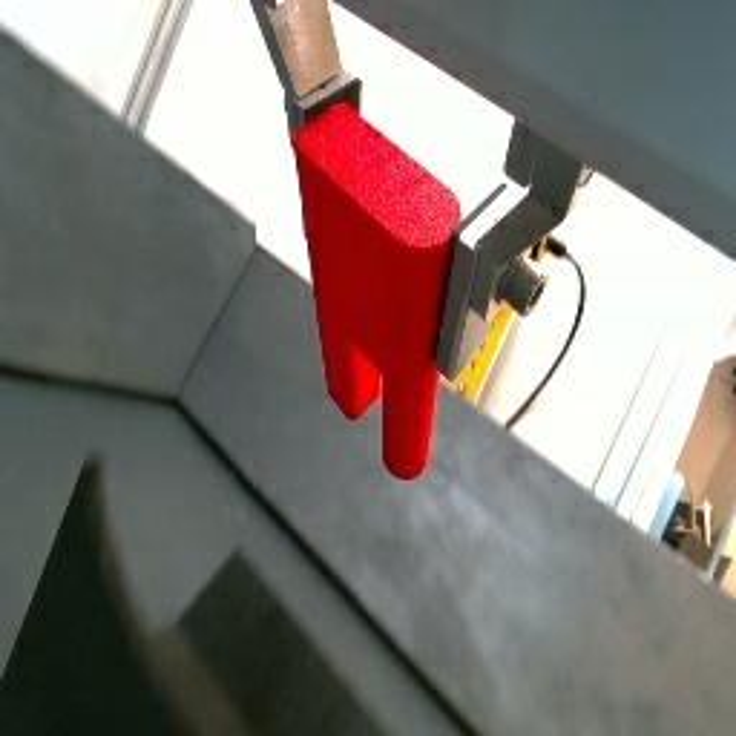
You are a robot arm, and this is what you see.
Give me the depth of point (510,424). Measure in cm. The distance from the camera to point (510,424) is 53.4 centimeters.
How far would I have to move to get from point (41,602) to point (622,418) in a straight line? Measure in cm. Measured point to point, point (41,602) and point (622,418) are 51.1 centimeters apart.
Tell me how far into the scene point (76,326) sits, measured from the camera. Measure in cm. Seen from the camera, point (76,326) lies at a depth of 35.9 centimeters.
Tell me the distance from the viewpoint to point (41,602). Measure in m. The camera sees point (41,602) at a depth of 0.147 meters.
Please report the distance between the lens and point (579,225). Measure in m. Point (579,225) lies at roughly 0.538 meters from the camera.
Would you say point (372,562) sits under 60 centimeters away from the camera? yes
